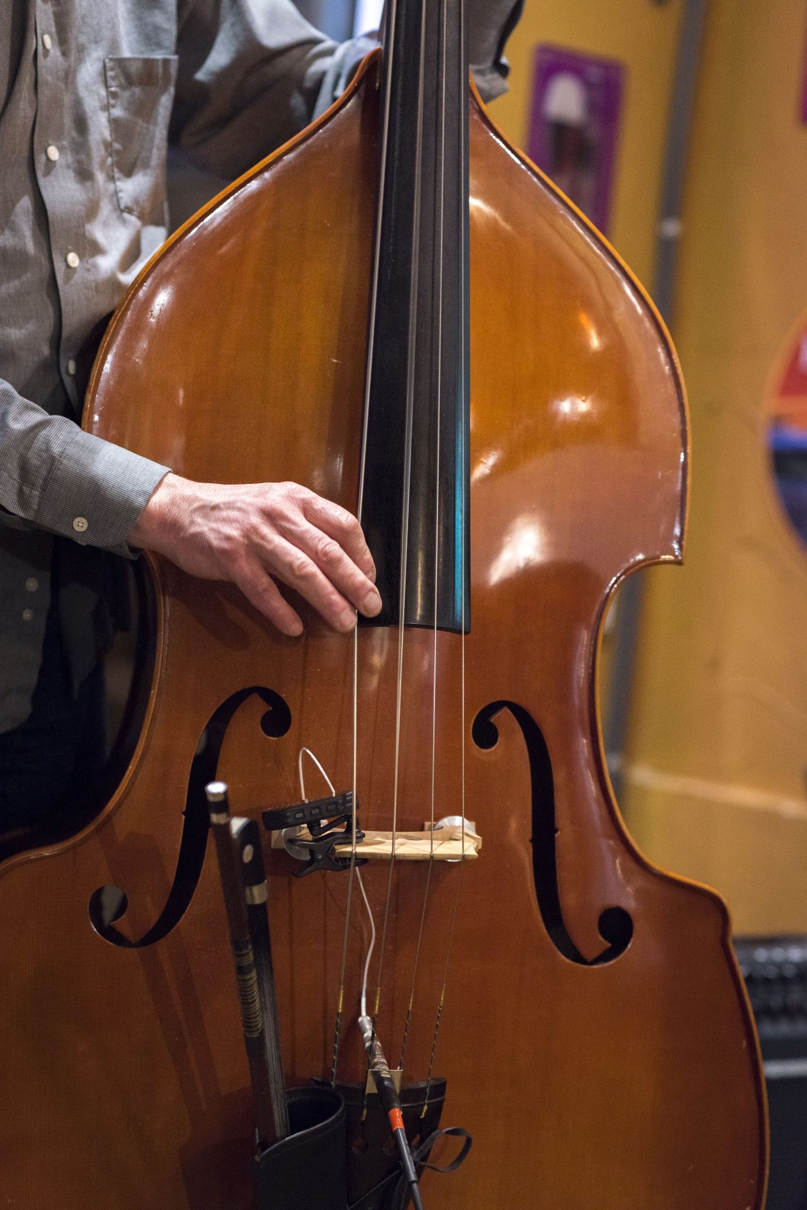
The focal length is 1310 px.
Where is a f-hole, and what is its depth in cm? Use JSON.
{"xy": [548, 839], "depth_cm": 104.3}
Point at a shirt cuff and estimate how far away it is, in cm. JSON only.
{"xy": [95, 491], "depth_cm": 100.5}
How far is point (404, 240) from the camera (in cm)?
107.8
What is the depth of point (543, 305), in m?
1.129
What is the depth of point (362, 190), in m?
1.108
